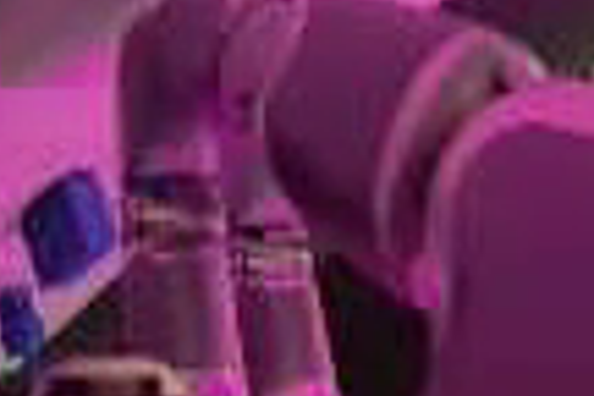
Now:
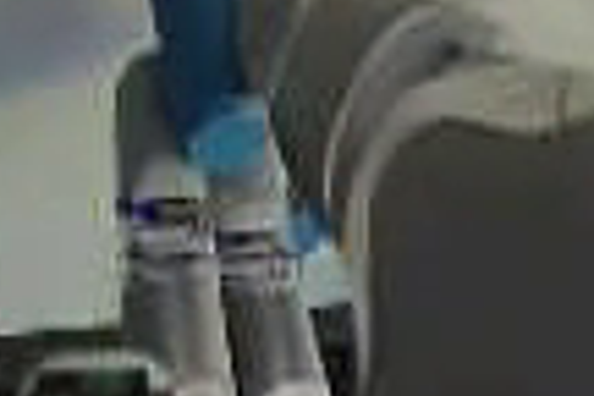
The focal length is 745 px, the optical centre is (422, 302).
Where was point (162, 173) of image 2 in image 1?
moved
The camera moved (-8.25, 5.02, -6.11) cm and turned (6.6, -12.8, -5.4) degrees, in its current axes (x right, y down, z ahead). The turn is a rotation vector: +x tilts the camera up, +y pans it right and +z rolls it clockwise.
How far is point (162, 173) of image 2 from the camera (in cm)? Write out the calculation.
In image 1: it moved, so can't triangulate
Depth by eye ≈ 10.7 cm
